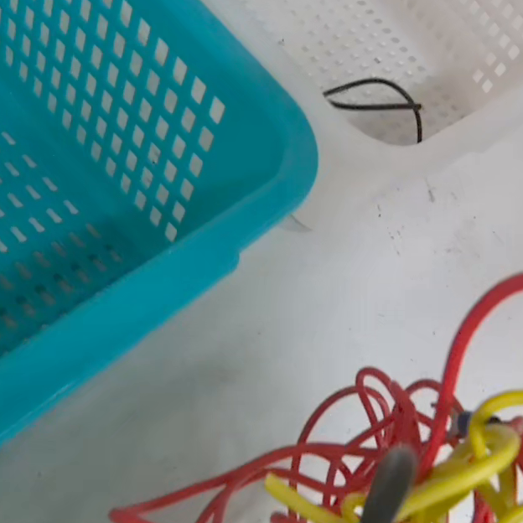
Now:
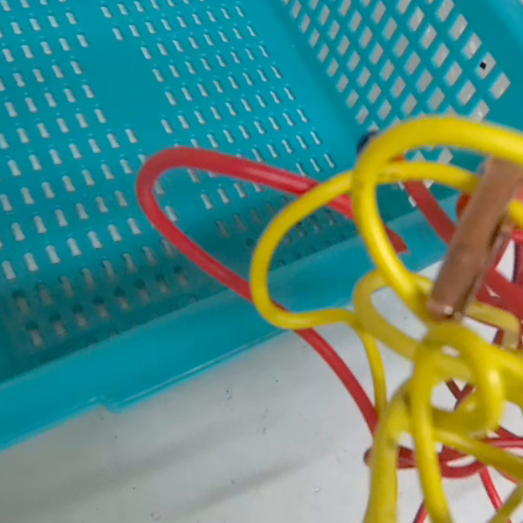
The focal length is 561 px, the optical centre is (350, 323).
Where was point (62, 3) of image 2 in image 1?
out of view
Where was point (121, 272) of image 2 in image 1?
out of view
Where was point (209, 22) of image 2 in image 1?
out of view
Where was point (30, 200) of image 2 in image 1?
out of view
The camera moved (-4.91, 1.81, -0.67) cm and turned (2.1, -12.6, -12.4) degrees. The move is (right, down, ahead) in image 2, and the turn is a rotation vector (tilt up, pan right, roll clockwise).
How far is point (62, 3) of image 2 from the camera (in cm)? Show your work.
In image 1: out of view, so can't triangulate
Estimated depth ≈ 29.5 cm
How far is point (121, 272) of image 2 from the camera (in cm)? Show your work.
In image 1: out of view, so can't triangulate
Estimated depth ≈ 24.8 cm
